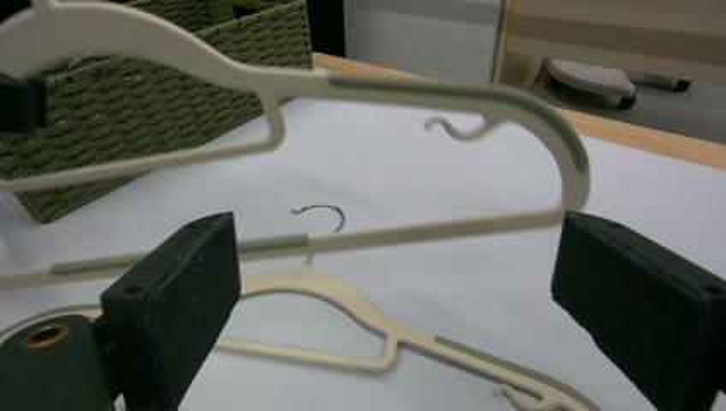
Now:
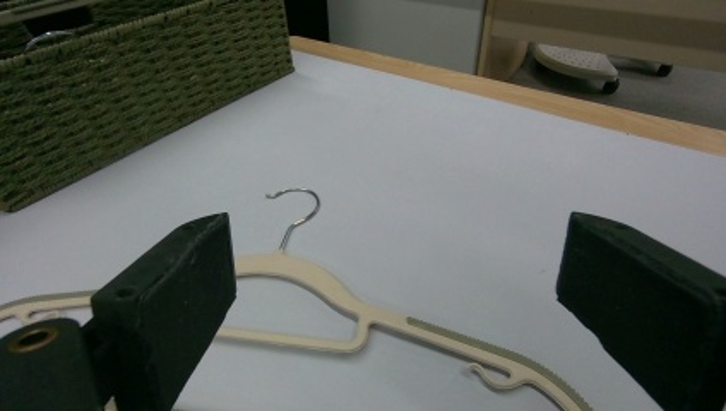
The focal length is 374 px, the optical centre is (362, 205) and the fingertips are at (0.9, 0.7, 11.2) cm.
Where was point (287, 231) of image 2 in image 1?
[313, 246]
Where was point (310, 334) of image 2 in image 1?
[339, 351]
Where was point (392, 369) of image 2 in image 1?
[421, 388]
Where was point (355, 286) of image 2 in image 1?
[382, 304]
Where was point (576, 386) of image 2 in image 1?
out of view
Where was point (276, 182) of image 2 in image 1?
[300, 199]
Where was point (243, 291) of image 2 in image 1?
[272, 306]
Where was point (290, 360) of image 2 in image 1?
[319, 377]
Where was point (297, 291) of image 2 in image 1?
[324, 308]
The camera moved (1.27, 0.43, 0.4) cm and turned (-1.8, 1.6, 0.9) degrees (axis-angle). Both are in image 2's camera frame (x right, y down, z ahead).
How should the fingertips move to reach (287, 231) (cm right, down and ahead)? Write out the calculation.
Same point in image 1: (313, 246)
Lens distortion: small
Without the rotation = (313, 246) rotated by (1.8, -1.6, -0.9) degrees = (303, 235)
Shift in x = 303 − 287 = 16 px
Pixels from centre = 303 − 362 = -59 px
Depth = (focal length × move right − pixels from centre × move ahead) / shift = (374 × 1.27 − (-59) × 0.4) / 16 = (474.98 − (-23.6)) / 16 = 498.58 / 16 = 31.2 cm
Right of the camera = (x − centre x) × depth / focal length = (287 − 362) × 31.2 / 374 = -6.3 cm
Down from the camera = (y − centre y) × depth / focal length = (231 − 205) × 31.2 / 374 = 2.2 cm
Offset = (right, down, depth) − fingertips = (-6.3, 2.2, 31.2) − (0.9, 0.7, 11.2) = (-7.2, 1.5, 20.0) cm
Between the fingers? no
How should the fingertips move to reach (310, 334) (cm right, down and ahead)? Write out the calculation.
Same point in image 1: (339, 351)
Lens distortion: small
Without the rotation = (339, 351) rotated by (1.8, -1.6, -0.9) degrees = (331, 338)
Shift in x = 331 − 310 = 21 px
Pixels from centre = 331 − 362 = -31 px
Depth = (focal length × move right − pixels from centre × move ahead) / shift = (374 × 1.27 − (-31) × 0.4) / 21 = (474.98 − (-12.4)) / 21 = 487.38 / 21 = 23.2 cm
Right of the camera = (x − centre x) × depth / focal length = (310 − 362) × 23.2 / 374 = -3.2 cm
Down from the camera = (y − centre y) × depth / focal length = (334 − 205) × 23.2 / 374 = 8.0 cm
Offset = (right, down, depth) − fingertips = (-3.2, 8.0, 23.2) − (0.9, 0.7, 11.2) = (-4.1, 7.3, 12.0) cm
Between the fingers? no
